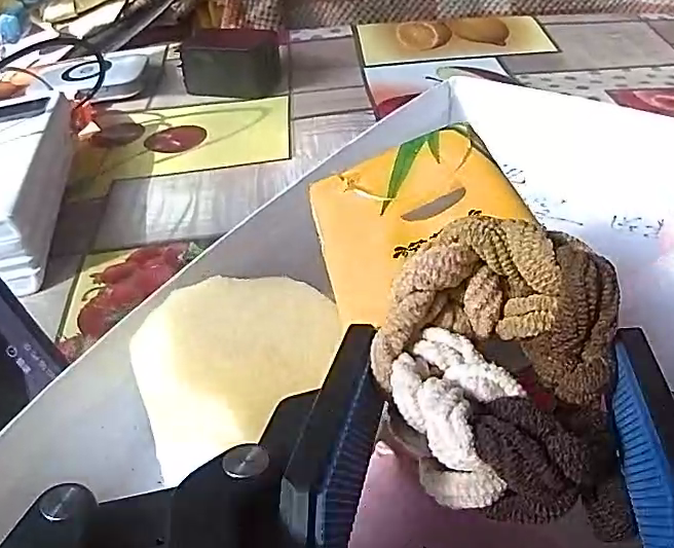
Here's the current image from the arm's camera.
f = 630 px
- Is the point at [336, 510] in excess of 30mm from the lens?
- yep
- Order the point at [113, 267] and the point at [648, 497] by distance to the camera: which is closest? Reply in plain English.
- The point at [648, 497] sits closer.
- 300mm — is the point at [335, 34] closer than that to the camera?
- nope
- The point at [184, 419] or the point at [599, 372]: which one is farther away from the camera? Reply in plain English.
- The point at [184, 419], it's more distant.
